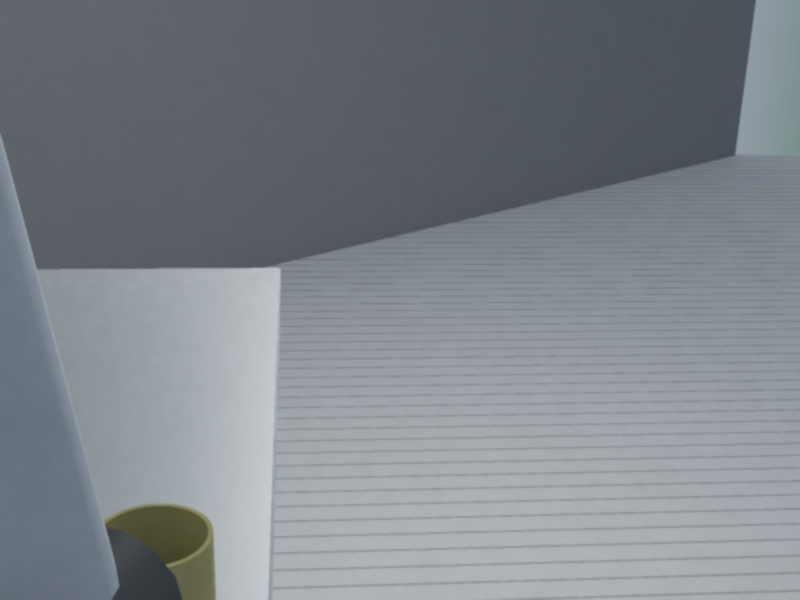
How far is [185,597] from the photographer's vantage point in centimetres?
69.3

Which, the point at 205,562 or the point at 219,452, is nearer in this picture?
the point at 205,562

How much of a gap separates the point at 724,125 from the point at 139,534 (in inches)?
188.88

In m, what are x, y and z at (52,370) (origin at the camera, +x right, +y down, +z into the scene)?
(-0.139, 0.028, 0.467)

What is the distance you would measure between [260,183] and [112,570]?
3.200 meters

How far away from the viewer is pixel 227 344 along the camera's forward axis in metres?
1.190

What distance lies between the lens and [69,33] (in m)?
3.106

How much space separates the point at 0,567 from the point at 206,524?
0.848 feet

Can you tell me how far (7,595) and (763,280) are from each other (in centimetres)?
355.5

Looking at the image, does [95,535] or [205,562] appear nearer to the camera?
[95,535]

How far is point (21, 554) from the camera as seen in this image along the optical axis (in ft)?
1.534

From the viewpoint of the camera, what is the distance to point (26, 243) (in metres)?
0.456

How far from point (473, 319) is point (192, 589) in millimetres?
2722

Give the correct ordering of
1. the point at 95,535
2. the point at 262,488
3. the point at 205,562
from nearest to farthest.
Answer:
1. the point at 95,535
2. the point at 205,562
3. the point at 262,488

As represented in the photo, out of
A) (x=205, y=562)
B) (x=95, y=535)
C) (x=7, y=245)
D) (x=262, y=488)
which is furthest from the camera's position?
(x=262, y=488)

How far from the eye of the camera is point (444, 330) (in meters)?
3.311

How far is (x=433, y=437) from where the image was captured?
2.714 m

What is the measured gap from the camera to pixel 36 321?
18.05 inches

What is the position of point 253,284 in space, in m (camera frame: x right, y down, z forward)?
(-0.170, -0.018, 1.351)

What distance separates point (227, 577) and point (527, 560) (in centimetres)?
152.0

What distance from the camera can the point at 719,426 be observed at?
2.803 m

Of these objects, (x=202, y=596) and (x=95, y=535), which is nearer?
(x=95, y=535)

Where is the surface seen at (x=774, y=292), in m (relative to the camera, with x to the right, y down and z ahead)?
(1.178, -0.024, 3.664)
